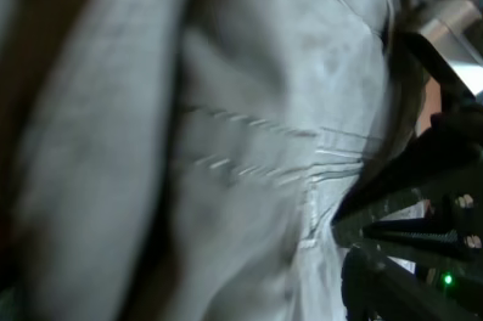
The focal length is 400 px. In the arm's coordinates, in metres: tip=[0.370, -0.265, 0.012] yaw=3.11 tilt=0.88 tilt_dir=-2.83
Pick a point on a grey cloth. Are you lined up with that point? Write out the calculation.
Grey cloth: pixel (186, 88)
Spot straight below the gripper: (186, 248)
Error right in the picture ≈ 0.006 m
Error up in the picture ≈ 0.040 m
Picture right, in the arm's axes = (cos(yaw), sin(yaw)) = (cos(3.11), sin(3.11)) = (-1.000, 0.032)
Picture up, in the arm's axes = (-sin(yaw), cos(yaw)) = (-0.032, -1.000)
Move = error right × picture right + error up × picture up = 0.006 × (-1.000, 0.032) + 0.040 × (-0.032, -1.000) = (-0.007, -0.040) m
Goal = tip + move = (0.370, -0.265) + (-0.007, -0.040) = (0.363, -0.305) m
Distance to move = √((-0.007)² + (-0.040)²) = 0.041 m
Lined up (within 0.02 m)? 0.041 ≥ 0.02, so no
